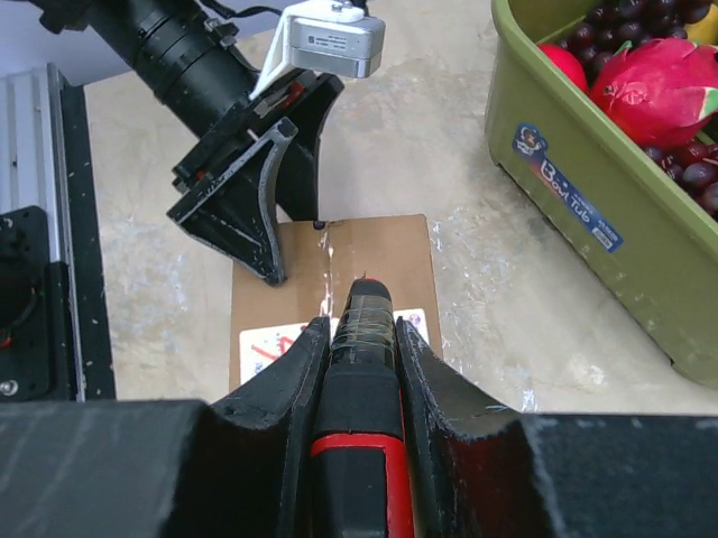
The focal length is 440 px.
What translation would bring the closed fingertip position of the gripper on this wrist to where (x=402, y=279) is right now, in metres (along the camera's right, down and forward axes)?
(0.026, -0.015, 0.162)

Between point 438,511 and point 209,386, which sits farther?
point 209,386

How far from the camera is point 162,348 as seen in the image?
406 mm

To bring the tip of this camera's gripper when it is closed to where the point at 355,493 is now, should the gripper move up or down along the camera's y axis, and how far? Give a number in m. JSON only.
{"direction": "down", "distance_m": 0.021}

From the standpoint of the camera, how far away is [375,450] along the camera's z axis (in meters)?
0.085

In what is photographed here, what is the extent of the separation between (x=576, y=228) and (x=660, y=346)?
0.424ft

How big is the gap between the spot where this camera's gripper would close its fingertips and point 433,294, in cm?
16.4

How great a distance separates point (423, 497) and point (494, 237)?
0.367 meters

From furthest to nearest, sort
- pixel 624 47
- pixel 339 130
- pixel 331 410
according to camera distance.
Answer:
pixel 339 130
pixel 624 47
pixel 331 410

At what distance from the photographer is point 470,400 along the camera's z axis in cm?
8.2

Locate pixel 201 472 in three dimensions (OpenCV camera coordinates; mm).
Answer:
(-15, 18, 41)

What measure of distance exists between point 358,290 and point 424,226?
0.576ft

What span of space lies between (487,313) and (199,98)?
284 millimetres

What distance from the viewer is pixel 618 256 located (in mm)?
327

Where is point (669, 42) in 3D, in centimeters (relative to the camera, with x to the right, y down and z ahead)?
(23.4, -18.2, 33.8)

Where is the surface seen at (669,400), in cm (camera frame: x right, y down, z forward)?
(24.9, 10.3, 36.0)

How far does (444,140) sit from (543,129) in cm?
14.8

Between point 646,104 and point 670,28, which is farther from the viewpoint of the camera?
point 670,28

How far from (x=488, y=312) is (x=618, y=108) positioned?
19.3 centimetres

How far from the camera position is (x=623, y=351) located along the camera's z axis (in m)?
0.376

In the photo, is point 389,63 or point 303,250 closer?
point 303,250

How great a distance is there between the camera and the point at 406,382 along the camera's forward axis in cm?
10.1

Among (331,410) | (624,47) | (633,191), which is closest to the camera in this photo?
(331,410)

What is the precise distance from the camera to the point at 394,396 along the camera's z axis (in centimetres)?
9.8

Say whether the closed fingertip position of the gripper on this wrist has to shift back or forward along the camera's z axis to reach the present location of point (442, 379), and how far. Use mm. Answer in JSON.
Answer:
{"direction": "back", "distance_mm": 55}

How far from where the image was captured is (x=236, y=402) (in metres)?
0.081

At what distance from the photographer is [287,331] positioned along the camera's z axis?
305 millimetres
